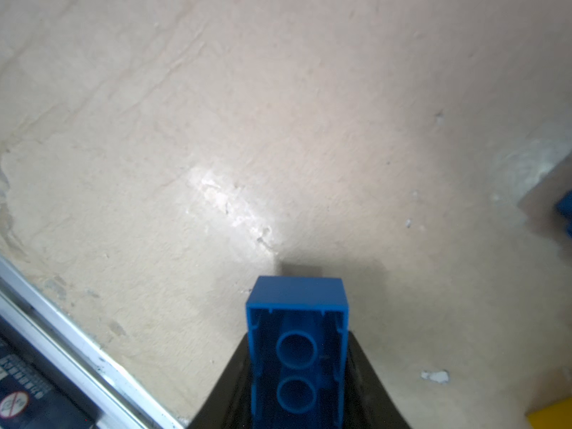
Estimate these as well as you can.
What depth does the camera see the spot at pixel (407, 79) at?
approx. 0.084 m
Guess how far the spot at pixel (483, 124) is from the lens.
approx. 0.081 m
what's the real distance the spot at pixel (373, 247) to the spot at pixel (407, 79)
approx. 0.059 m
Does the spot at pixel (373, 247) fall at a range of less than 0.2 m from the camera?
yes
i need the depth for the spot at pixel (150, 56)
approx. 0.099 m
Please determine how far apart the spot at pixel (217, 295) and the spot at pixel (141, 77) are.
approx. 0.092 m
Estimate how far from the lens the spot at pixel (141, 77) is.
approx. 0.102 m
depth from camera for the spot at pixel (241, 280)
approx. 0.109 m
